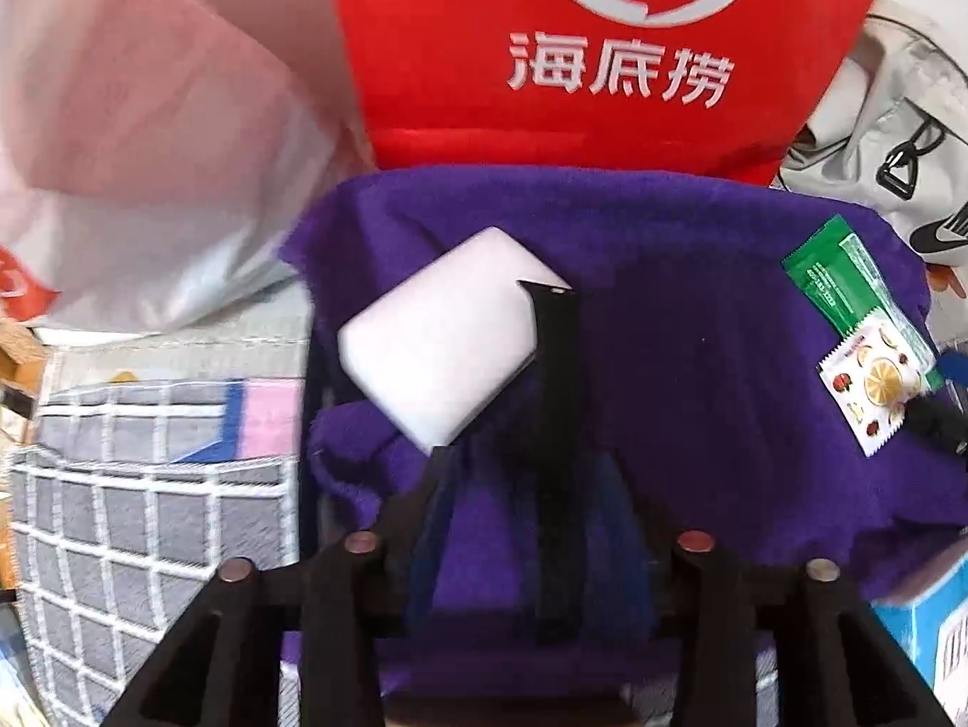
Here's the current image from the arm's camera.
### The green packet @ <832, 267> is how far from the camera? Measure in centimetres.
Somewhere near 21.1 centimetres.

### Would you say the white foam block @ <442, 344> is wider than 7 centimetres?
No

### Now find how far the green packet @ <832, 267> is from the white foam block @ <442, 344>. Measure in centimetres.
They're about 22.6 centimetres apart.

